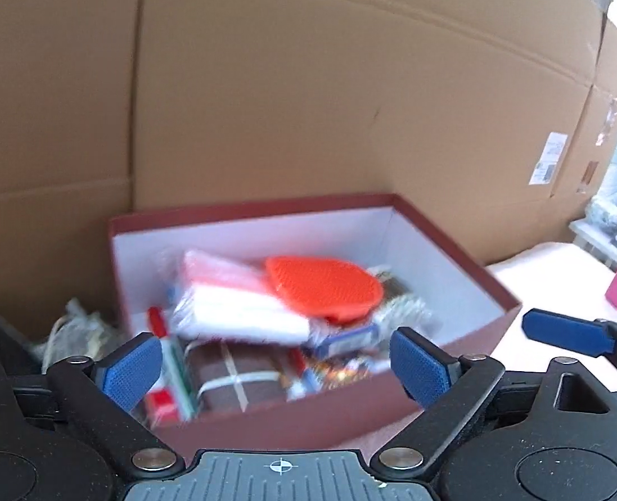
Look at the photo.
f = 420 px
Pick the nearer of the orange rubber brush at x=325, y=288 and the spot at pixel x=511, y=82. Going with the orange rubber brush at x=325, y=288.
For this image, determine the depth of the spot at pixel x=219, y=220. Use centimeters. 33.1 cm.
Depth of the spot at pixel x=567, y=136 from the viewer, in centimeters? Somewhere near 56.1 cm.
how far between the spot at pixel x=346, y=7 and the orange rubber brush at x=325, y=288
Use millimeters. It's about 226 mm.
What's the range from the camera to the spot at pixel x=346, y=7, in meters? The spot at pixel x=346, y=7 sits about 0.282 m away.
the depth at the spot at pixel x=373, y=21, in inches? Roughly 11.8 in.
